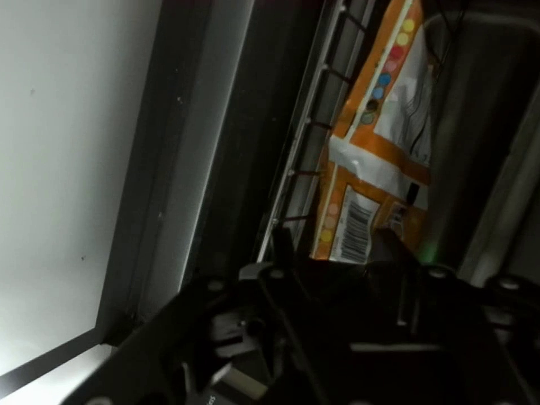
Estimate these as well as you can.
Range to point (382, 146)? 0.198 m.
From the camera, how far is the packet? 0.200 m.
